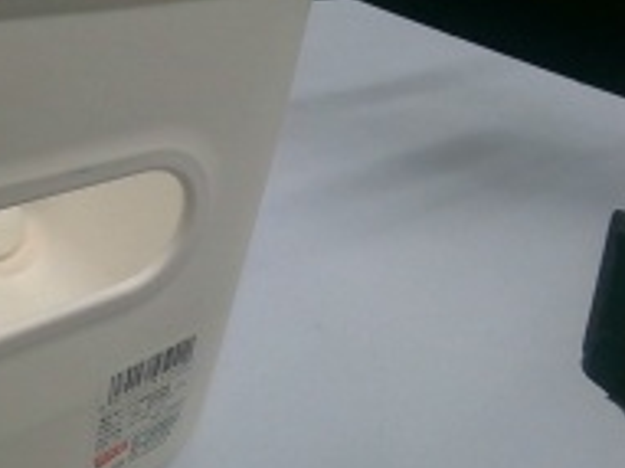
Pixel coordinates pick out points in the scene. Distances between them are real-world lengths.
Distance of the spot at (394, 414) relative to the spot at (289, 335)?
roughly 47 mm

Estimate depth: the spot at (289, 335).
Estimated at 275 mm.

Depth-wise, which is further back, the spot at (394, 414) or the spot at (335, 263)?
The spot at (335, 263), I'd say.

Depth of the spot at (456, 168) minus depth of the spot at (188, 342)?
Roughly 259 mm farther from the camera.

How far apart, point to point, are the spot at (335, 263) and the spot at (44, 338)?
Roughly 197 mm.

What's the distance to the spot at (456, 414) from the camera position?
It's 265 mm away.

In this picture, how far from the camera is the spot at (44, 338)?
Depth: 138 mm.

